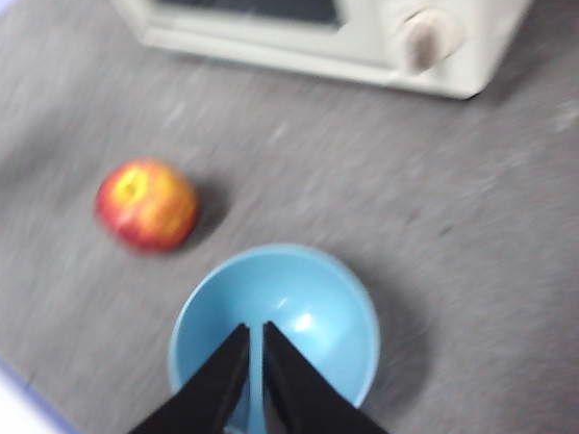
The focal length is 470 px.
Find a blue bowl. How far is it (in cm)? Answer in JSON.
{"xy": [313, 335], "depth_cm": 30.9}
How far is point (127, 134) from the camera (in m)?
0.490
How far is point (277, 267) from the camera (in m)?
0.301
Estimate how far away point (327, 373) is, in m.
0.293
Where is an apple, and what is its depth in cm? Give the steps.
Pixel: (147, 204)
Endpoints: (108, 174), (187, 235)
Size in pixels = √((187 - 108)² + (235 - 174)²) = 100 px
Actual size ≈ 7.9 cm
Distance = focal length × actual size / size in pixels = 470 × 7.9 / 100 = 37.1 cm
